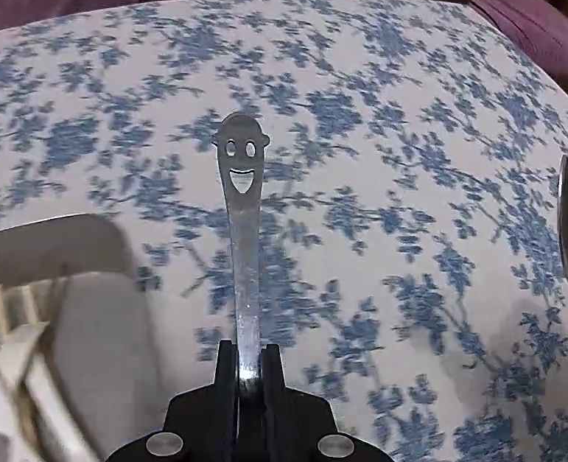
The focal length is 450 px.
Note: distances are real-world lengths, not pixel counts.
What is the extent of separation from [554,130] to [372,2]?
310 millimetres

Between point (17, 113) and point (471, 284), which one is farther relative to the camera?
point (17, 113)

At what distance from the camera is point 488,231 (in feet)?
1.082

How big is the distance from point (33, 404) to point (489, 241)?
1.060 ft

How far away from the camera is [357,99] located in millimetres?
416

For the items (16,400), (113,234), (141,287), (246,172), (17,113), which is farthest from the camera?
(17,113)

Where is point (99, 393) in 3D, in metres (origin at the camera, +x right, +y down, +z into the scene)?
(-0.099, 0.088, 0.220)

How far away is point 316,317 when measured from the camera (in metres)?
0.268

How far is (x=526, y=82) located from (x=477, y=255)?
1.083ft

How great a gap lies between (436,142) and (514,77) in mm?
229

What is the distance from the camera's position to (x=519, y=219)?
0.343 metres

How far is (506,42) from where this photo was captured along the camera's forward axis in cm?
57.5

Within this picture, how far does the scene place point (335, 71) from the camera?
0.444 m

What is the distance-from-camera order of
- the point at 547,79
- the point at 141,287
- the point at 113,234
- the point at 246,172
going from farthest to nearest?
the point at 547,79, the point at 141,287, the point at 113,234, the point at 246,172

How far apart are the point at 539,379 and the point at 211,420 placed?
0.839ft

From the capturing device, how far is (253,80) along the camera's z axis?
0.416m

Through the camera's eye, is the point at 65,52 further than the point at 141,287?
Yes

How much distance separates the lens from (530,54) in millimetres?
809

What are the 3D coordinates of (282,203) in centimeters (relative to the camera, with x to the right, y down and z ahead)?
(-0.1, -2.0, 32.0)

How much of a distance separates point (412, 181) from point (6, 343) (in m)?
0.308

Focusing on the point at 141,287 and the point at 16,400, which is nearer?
the point at 16,400

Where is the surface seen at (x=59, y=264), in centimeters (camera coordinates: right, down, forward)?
(-13.6, 2.0, 25.0)

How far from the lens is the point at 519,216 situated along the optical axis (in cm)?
34.6
